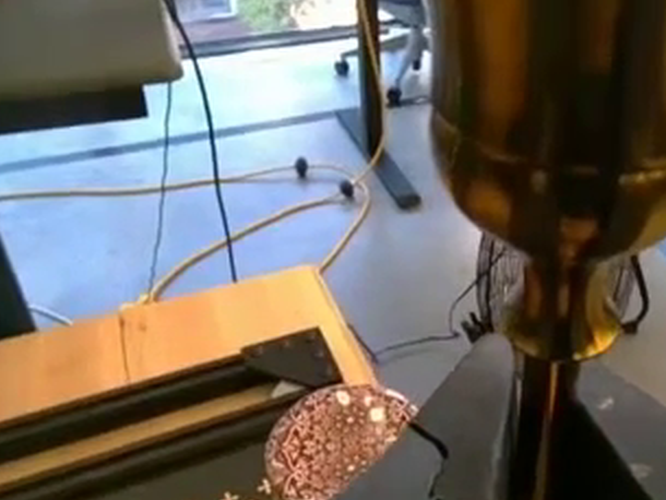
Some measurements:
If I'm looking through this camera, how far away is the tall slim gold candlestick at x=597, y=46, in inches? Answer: It's roughly 2.4 in from the lens.
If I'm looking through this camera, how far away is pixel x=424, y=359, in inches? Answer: It's roughly 69.2 in from the lens.
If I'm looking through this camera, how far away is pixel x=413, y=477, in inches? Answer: It's roughly 2.5 in from the lens.
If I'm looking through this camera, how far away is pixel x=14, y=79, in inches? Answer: It's roughly 27.3 in from the lens.
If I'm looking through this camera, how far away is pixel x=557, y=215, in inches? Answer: It's roughly 2.7 in from the lens.
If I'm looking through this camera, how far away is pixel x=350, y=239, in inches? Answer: It's roughly 88.0 in from the lens.
